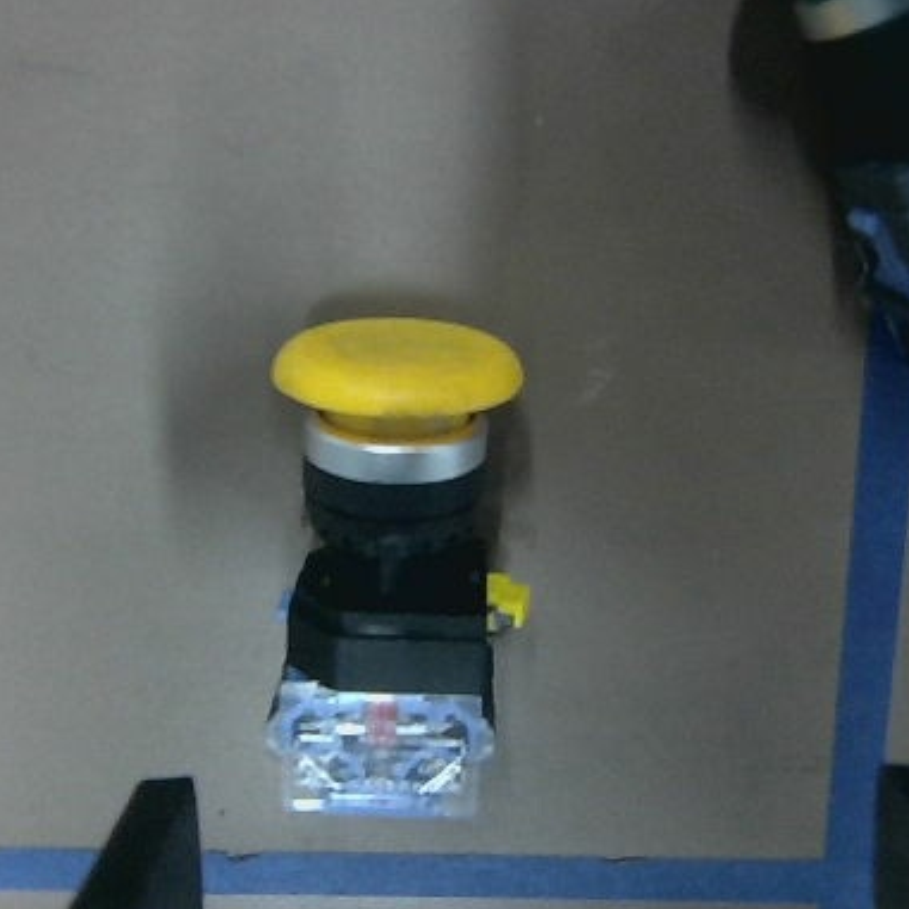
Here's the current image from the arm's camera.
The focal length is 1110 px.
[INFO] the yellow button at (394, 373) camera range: 16 centimeters
